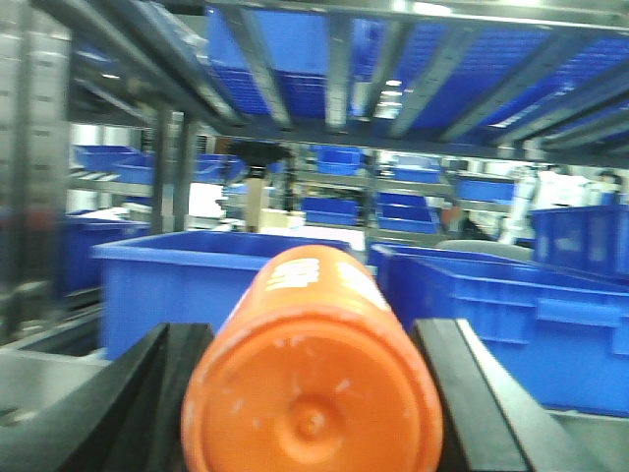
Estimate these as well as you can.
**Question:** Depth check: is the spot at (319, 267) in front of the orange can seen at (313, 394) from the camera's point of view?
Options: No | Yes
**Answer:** No

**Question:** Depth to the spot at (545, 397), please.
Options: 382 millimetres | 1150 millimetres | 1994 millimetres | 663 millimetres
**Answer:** 663 millimetres

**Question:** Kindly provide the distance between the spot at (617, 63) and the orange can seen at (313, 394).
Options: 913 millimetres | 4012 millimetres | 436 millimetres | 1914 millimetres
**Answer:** 913 millimetres

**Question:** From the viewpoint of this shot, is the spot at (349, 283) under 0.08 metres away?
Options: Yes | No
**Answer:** No

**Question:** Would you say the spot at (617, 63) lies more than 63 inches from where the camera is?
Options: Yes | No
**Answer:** No

